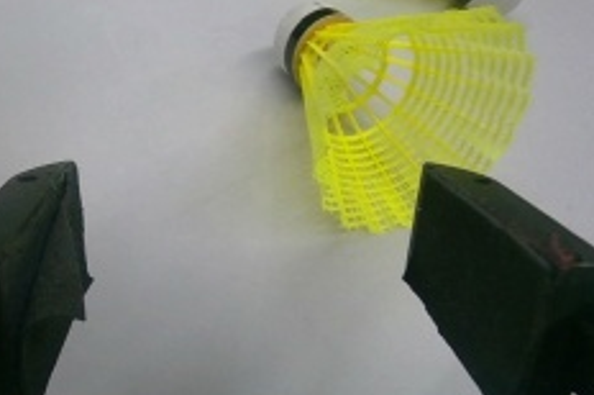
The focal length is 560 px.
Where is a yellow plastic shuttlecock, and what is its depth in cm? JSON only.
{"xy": [413, 80], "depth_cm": 17.2}
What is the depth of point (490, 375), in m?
0.087
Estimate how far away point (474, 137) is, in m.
0.164
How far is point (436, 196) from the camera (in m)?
0.102
